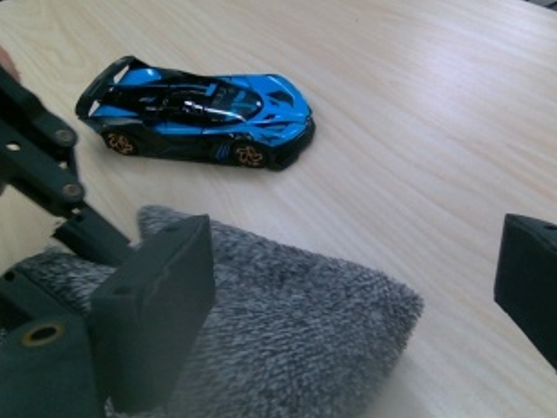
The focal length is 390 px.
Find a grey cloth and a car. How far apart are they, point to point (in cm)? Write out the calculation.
Grey cloth: at (301, 342), depth ≈ 15.3 cm
Car: at (163, 113), depth ≈ 24.7 cm
Difference across the image ≈ 14.6 cm
Depth difference = 24.7 - 15.3 = 9.4 cm
Distance = √(difference across the image² + depth difference²) = √(14.6² + 9.4²) = 17.4 cm
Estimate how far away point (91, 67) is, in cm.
34.0
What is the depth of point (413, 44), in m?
0.320
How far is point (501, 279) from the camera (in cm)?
9.2
